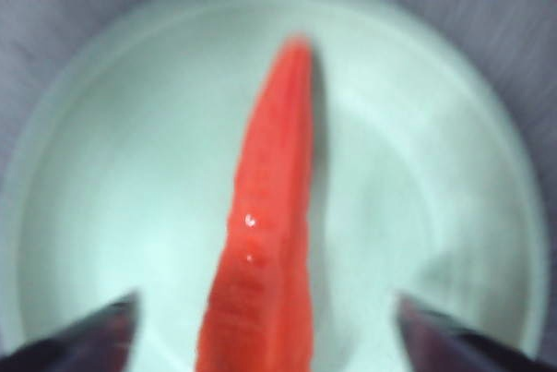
To aim at the carrot seen at (262,259), where should the TCP go, across and up or down?
2 millimetres to the left, 11 millimetres up

By how much should the gripper move forward to bring its tips level with the carrot seen at (262,259)?
7 millimetres

